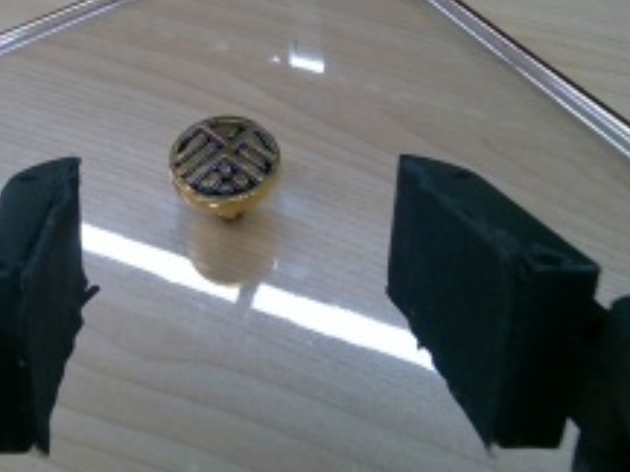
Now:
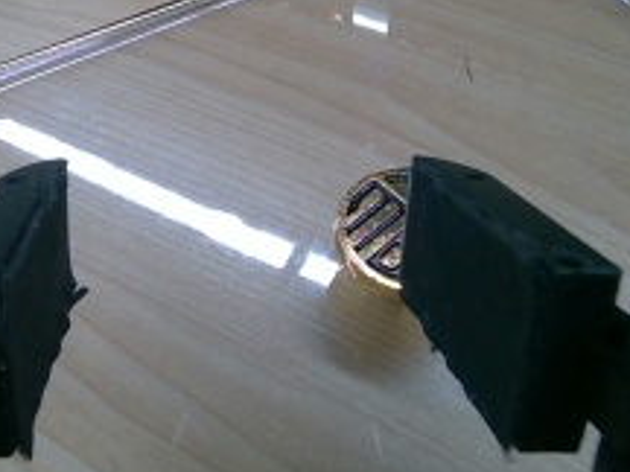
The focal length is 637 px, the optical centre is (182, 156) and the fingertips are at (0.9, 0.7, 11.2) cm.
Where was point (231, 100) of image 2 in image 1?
[104, 86]
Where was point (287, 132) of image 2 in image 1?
[149, 107]
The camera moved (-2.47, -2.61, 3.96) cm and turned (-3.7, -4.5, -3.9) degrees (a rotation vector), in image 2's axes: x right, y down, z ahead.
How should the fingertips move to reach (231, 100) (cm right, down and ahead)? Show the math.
In image 1: (104, 86)
Lens distortion: small
With the camera's turn undone = (104, 86) rotated by (3.7, 4.5, 3.9) degrees = (160, 41)
Disparity in x = 160 - 231 = -71 px
Pixels from centre = 160 - 182 = -22 px
Depth = (focal length × move right - pixels from centre × move ahead) / disparity = (637 × (-2.47) - (-22) × 3.96) / (-71) = (-1573.39 - (-87.12)) / (-71) = -1486.27 / (-71) = 20.9 cm
Right of the camera = (x - centre x) × depth / focal length = (231 - 182) × 20.9 / 637 = 1.6 cm
Down from the camera = (y - centre y) × depth / focal length = (100 - 156) × 20.9 / 637 = -1.8 cm
From the fingertips = (right, down, depth) - fingertips = (1.6, -1.8, 20.9) - (0.9, 0.7, 11.2) = (0.7, -2.5, 9.7) cm
If I closed now, would that point be between the fingertips? no
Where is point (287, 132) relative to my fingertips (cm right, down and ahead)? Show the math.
In image 1: (149, 107)
Lens distortion: small
With the camera's turn undone = (149, 107) rotated by (3.7, 4.5, 3.9) degrees = (204, 65)
Disparity in x = 204 - 287 = -83 px
Pixels from centre = 204 - 182 = 22 px
Depth = (focal length × move right - pixels from centre × move ahead) / disparity = (637 × (-2.47) - 22 × 3.96) / (-83) = (-1573.39 - 87.12) / (-83) = -1660.51 / (-83) = 20.0 cm
Right of the camera = (x - centre x) × depth / focal length = (287 - 182) × 20.0 / 637 = 3.3 cm
Down from the camera = (y - centre y) × depth / focal length = (132 - 156) × 20.0 / 637 = -0.8 cm
From the fingertips = (right, down, depth) - fingertips = (3.3, -0.8, 20.0) - (0.9, 0.7, 11.2) = (2.4, -1.5, 8.8) cm
If I closed now, would that point be between the fingertips? no
